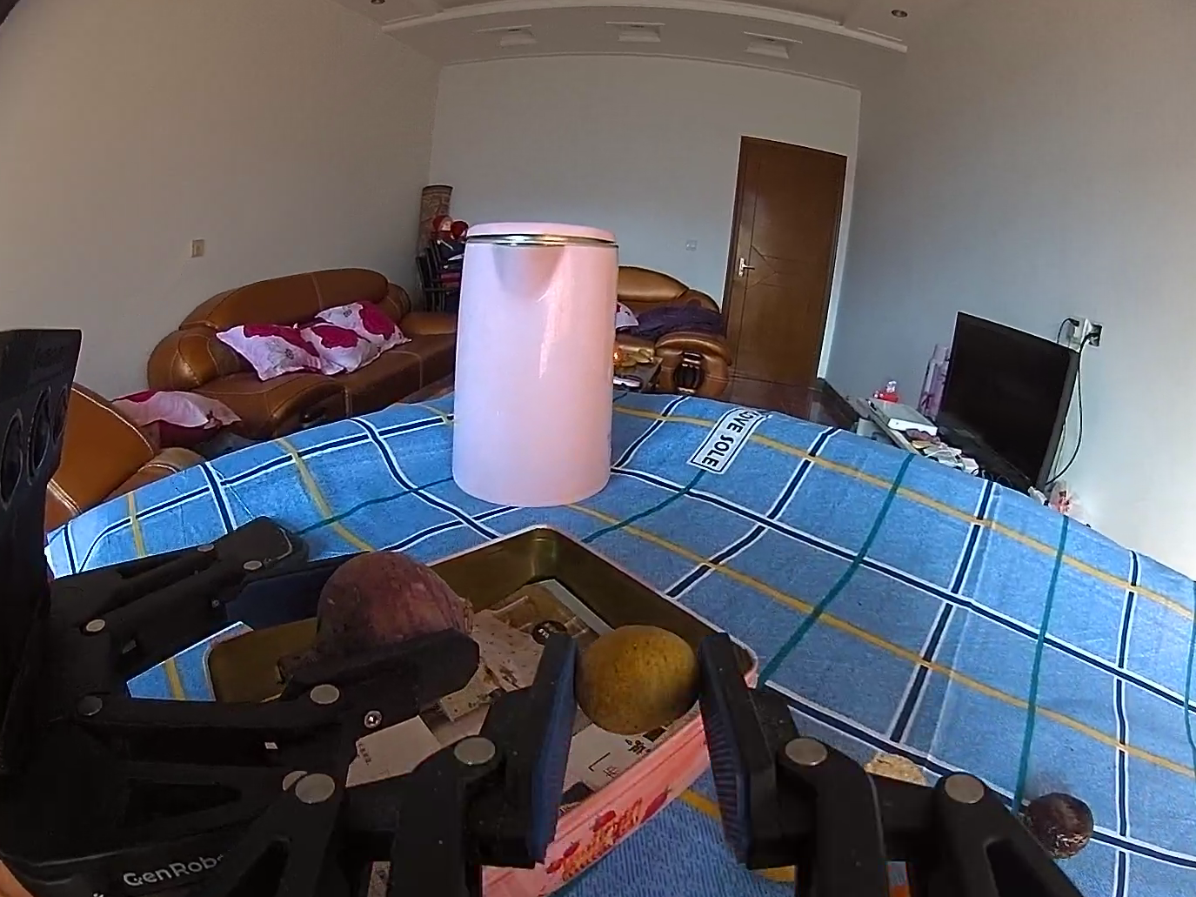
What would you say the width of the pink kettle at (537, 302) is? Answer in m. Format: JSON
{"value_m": 0.124}
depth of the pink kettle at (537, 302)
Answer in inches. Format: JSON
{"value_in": 13.9}
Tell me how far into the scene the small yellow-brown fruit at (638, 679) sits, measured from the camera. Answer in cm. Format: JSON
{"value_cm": 10.1}
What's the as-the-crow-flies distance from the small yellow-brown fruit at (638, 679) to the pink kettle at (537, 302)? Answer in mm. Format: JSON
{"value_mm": 317}
